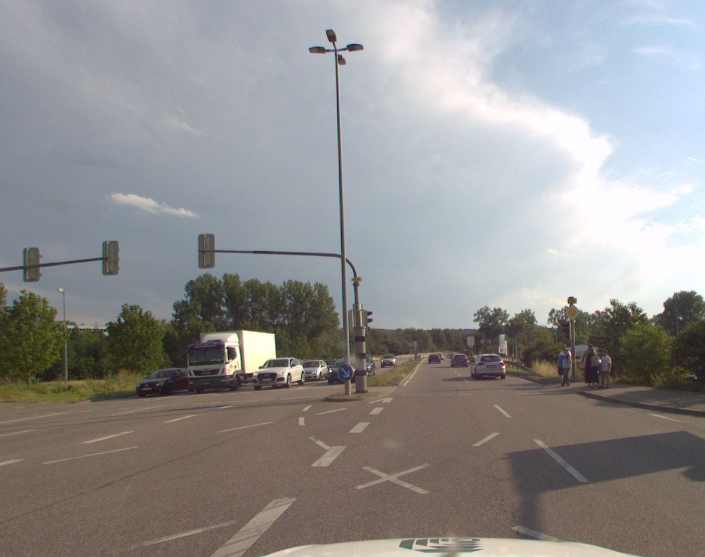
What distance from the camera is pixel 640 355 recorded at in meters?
18.9

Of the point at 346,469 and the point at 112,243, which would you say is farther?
the point at 112,243

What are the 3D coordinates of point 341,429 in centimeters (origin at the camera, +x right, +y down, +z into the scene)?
(-18, 303, 988)

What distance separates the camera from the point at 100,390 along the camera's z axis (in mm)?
33426

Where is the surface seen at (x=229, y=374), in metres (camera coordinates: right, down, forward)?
(-6.48, 5.28, 28.07)

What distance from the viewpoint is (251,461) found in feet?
23.3

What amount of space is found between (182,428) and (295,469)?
599cm

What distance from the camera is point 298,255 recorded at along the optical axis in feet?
65.3

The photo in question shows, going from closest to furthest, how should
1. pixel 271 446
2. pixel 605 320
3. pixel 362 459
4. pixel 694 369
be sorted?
1. pixel 362 459
2. pixel 271 446
3. pixel 694 369
4. pixel 605 320

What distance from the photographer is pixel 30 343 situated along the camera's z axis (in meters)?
45.0

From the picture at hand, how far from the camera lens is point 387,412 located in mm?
12421

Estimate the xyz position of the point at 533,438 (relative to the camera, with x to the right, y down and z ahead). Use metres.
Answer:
(3.16, 2.73, 7.94)

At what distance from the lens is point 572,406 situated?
12.5m

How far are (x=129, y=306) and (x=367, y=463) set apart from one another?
198 ft

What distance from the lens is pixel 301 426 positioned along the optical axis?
1064 cm

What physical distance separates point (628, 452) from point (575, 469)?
1377 millimetres

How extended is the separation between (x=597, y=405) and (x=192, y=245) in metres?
15.3

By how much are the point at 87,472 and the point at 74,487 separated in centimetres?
89

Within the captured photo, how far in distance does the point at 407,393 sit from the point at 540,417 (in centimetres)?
783

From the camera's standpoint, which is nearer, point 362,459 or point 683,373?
point 362,459

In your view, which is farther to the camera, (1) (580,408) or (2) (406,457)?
(1) (580,408)

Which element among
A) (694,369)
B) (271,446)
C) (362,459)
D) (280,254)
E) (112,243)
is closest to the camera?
(362,459)

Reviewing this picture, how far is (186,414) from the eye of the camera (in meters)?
14.8
